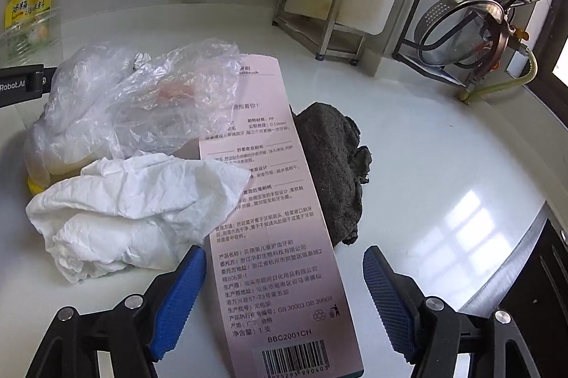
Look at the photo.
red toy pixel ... not in frame
pink toothbrush package card pixel ... column 275, row 223
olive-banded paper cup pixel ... not in this picture
dark cloth position in the image ... column 334, row 173
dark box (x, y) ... no dark box in this image
